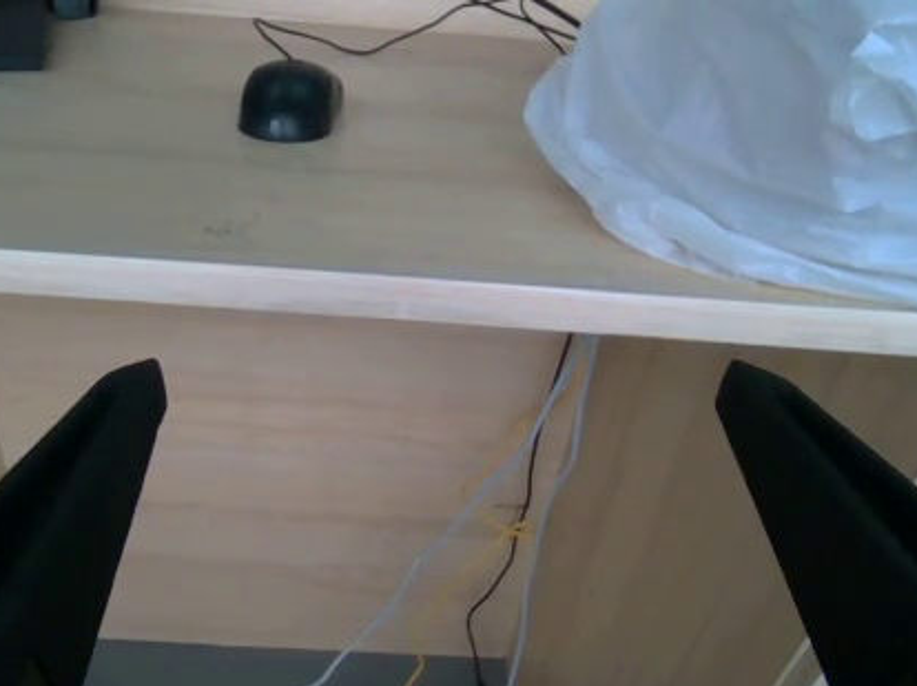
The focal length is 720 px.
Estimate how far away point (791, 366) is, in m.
0.440
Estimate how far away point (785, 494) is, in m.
0.108
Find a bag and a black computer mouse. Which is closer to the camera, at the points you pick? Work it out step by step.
Bag: pixel (765, 184), depth ≈ 25.1 cm
Black computer mouse: pixel (293, 96), depth ≈ 37.5 cm
Compare the depths: 25.1 < 37.5
Closer to the camera: bag
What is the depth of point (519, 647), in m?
1.051
